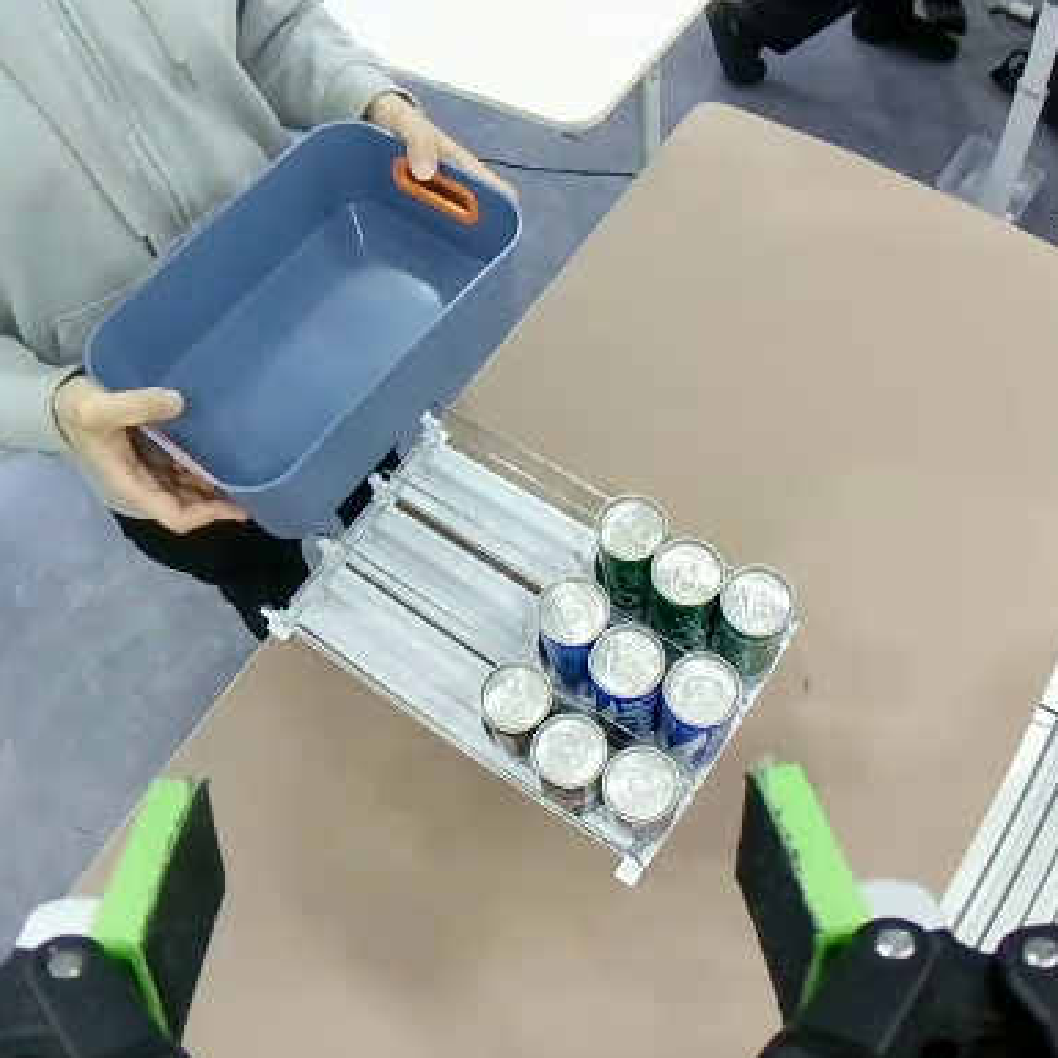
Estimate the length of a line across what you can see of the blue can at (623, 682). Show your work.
Physical size ≈ 4.6 cm
Opposite edges: (592, 682), (660, 682)
Apparent size = 660 - 592 = 68 px
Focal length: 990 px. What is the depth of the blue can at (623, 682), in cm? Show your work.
Distance = focal length · physical size / apparent size = 990 · 4.6 / 68 = 67.0 cm
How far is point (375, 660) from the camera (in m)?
0.822
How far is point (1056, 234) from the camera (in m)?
2.033
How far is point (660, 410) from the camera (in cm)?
90.0
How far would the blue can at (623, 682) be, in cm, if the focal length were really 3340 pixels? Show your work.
Distance = focal length · physical size / apparent size = 3340 · 4.6 / 68 = 225.9 cm
